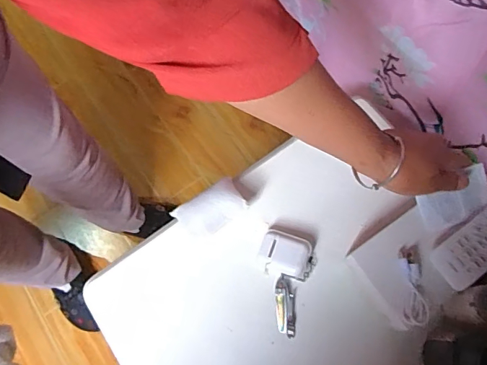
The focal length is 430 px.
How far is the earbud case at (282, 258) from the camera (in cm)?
50.4
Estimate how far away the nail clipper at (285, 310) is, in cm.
49.4
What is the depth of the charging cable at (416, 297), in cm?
43.6
